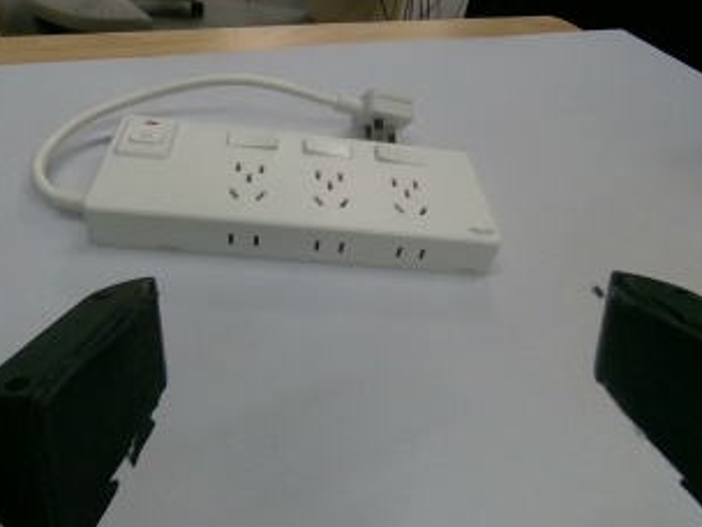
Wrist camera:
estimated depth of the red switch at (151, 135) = 27.2 cm
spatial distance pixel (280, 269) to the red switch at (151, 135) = 10.6 cm
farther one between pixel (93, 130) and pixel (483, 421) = Pixel (93, 130)
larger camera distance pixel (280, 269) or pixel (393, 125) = Pixel (393, 125)
